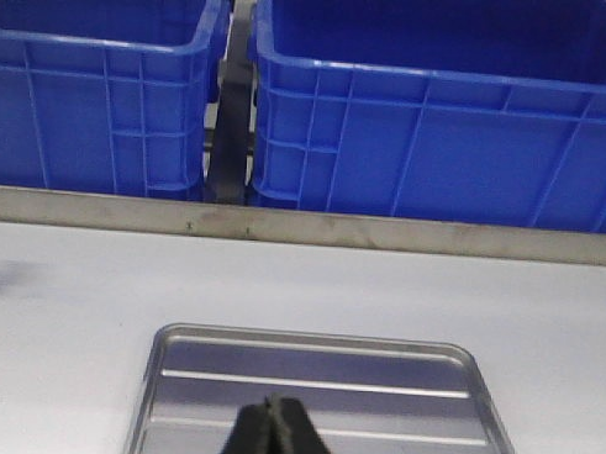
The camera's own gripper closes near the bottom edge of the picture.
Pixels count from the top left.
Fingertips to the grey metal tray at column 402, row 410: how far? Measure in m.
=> It measures 0.315 metres.
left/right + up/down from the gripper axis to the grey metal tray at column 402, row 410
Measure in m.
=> The gripper should go 0.092 metres right and 0.155 metres down.
